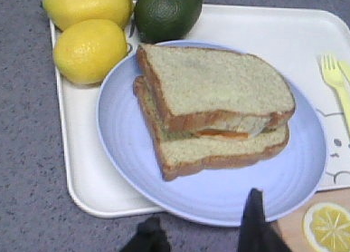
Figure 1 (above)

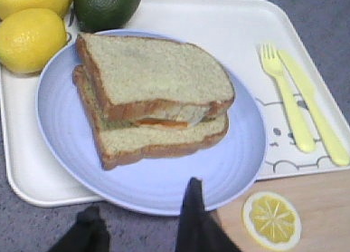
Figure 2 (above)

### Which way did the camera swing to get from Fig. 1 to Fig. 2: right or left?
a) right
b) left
a

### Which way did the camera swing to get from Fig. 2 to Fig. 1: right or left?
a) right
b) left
b

